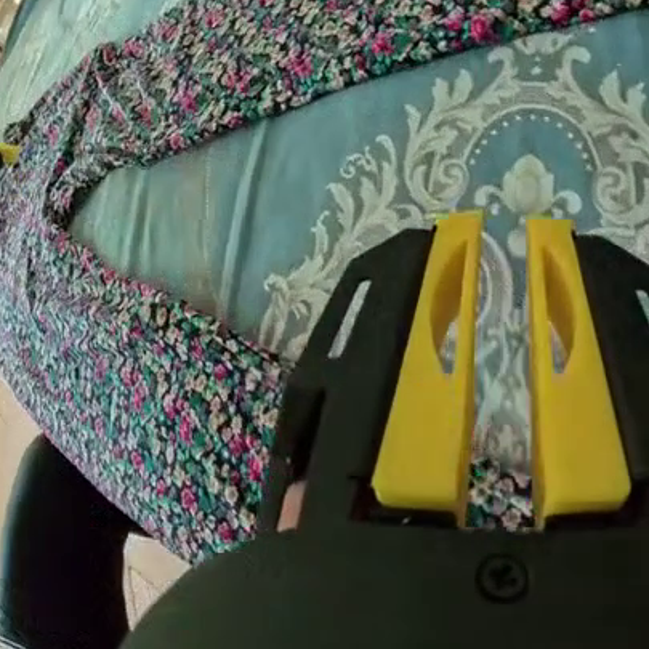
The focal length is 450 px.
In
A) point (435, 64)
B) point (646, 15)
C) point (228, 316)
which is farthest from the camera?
point (228, 316)

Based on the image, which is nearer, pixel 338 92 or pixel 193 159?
pixel 338 92

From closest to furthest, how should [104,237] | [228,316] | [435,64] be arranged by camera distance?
[435,64] → [228,316] → [104,237]

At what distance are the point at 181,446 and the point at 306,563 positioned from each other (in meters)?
0.318

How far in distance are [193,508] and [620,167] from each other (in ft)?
1.234

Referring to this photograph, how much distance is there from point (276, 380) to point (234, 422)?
0.042 m

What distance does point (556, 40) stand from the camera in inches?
8.81

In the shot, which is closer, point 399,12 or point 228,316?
point 399,12

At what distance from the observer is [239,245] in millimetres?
363

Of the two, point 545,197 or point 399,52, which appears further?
point 399,52

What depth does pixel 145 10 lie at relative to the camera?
534 mm

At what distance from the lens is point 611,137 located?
0.204 m

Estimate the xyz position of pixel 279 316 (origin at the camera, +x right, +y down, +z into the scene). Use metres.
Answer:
(-0.032, -0.005, 0.334)

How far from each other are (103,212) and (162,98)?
0.147 meters

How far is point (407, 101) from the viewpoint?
284 mm

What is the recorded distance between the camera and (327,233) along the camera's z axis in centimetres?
31.4

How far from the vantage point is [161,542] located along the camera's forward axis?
38.4cm

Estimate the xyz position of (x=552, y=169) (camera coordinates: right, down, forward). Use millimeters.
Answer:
(128, -89, 225)

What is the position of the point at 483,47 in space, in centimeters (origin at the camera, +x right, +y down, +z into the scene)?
(9.6, -18.7, 25.3)

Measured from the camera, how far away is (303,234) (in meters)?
0.326

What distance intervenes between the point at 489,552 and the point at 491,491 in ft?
0.661

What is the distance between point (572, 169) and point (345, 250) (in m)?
0.159

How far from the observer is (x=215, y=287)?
375mm
